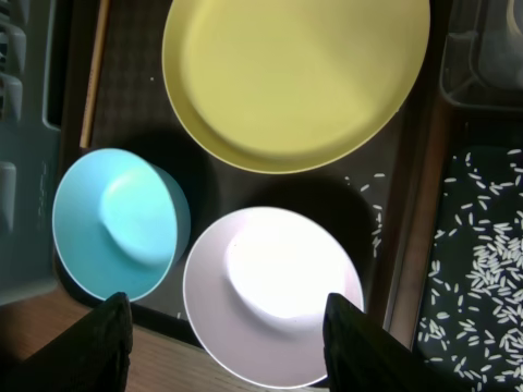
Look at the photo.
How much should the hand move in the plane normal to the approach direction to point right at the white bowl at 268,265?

3.3 cm to the right; 9.1 cm down

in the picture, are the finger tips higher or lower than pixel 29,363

higher

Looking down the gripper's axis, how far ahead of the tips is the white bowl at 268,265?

approx. 15.2 cm

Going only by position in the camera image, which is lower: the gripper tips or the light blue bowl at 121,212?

the gripper tips

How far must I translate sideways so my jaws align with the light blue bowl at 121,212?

9.5 cm to the left

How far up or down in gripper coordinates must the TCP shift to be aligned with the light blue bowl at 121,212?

7.9 cm down

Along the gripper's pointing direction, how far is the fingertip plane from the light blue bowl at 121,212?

approx. 21.5 cm

